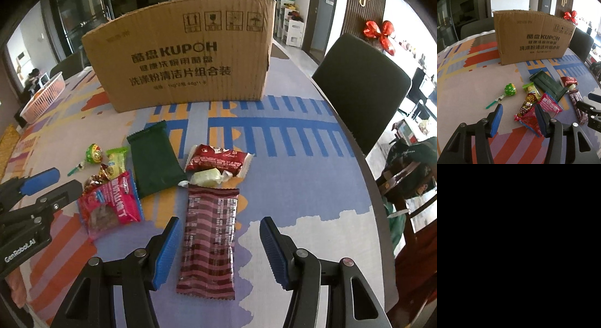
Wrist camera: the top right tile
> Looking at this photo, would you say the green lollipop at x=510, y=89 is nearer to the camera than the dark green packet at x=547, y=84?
yes
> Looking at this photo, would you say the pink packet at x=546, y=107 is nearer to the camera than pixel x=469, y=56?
yes
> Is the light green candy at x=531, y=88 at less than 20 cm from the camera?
yes
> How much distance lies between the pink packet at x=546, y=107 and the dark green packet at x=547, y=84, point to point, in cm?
6.0 cm
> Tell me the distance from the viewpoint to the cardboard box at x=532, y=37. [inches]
6.6 in
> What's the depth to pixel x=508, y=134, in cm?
11.9 cm
